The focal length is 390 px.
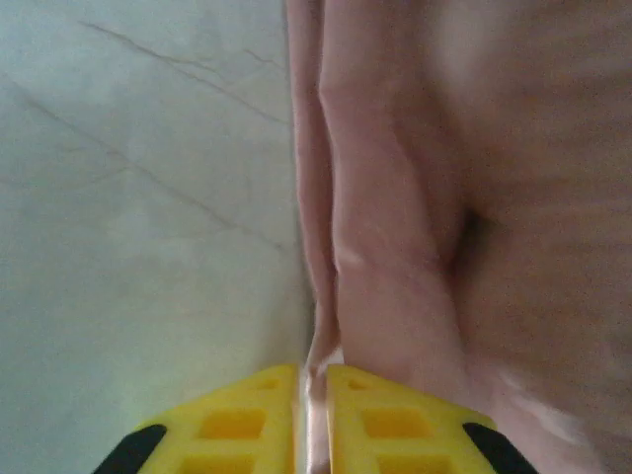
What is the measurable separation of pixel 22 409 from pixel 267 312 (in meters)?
0.048

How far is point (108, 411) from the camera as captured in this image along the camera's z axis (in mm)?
74

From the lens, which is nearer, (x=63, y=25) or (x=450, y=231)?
(x=63, y=25)

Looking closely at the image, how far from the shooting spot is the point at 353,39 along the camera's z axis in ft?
0.277

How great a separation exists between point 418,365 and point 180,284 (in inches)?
2.32

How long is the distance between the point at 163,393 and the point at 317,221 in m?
0.050

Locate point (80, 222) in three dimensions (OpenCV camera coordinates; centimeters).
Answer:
(-4.0, -0.3, 6.6)

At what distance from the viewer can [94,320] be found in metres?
0.070

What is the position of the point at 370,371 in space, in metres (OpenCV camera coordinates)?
(0.014, 0.032, 0.093)

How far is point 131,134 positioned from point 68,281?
28mm

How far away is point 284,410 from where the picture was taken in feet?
0.225

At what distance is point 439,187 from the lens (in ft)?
0.304

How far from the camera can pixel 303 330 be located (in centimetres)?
9.7

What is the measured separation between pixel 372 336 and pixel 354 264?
1.8 centimetres

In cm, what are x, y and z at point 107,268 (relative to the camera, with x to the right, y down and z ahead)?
(-3.7, 0.5, 7.0)

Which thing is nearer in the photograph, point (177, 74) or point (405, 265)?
point (177, 74)

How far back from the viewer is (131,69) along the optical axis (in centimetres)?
6.7

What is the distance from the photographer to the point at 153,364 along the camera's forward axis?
77 mm

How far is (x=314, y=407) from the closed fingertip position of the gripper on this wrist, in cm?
1.0

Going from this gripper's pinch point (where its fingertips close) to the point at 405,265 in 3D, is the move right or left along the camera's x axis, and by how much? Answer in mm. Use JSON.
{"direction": "right", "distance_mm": 22}

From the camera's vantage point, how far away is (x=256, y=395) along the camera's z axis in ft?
0.242

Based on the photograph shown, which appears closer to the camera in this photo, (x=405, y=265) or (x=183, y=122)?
(x=183, y=122)

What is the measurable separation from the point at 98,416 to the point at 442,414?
64mm

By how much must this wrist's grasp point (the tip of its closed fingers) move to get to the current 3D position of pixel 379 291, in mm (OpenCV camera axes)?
(16, -22, 1)
